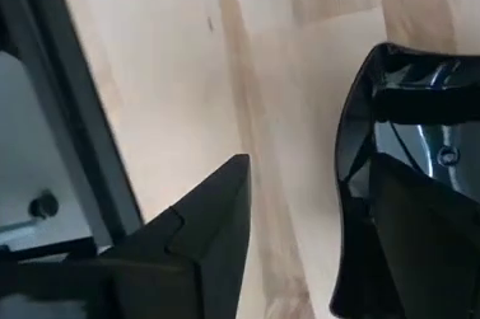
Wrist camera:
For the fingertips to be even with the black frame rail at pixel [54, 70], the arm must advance 0.031 metres.
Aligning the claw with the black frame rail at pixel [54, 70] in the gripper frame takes 0.082 metres left and 0.020 metres up.
